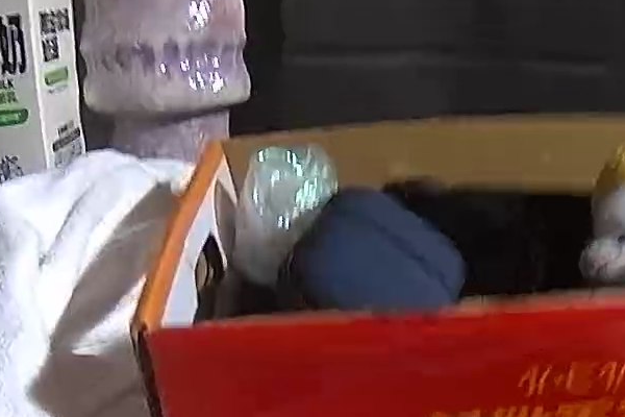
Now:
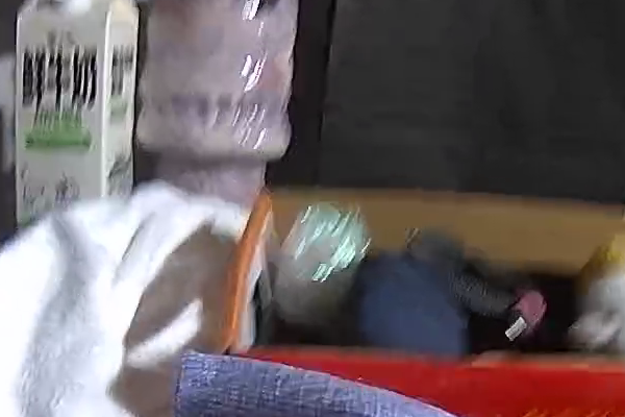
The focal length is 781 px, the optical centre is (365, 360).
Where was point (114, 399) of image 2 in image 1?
[36, 401]
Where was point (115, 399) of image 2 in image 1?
[37, 401]
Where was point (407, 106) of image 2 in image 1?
[377, 30]
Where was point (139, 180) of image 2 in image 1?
[90, 149]
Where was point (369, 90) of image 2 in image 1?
[331, 17]
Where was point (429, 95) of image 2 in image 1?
[400, 14]
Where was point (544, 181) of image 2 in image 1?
[541, 97]
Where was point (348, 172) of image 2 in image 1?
[318, 110]
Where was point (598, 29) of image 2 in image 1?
out of view
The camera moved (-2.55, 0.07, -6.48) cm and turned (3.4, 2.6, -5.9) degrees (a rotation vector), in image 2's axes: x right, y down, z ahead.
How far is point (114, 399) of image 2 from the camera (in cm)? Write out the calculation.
In image 1: (36, 401)
Lens distortion: too large to triangulate
Estimated depth ≈ 32.7 cm
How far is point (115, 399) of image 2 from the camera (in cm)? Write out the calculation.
In image 1: (37, 401)
Lens distortion: too large to triangulate
Estimated depth ≈ 32.7 cm
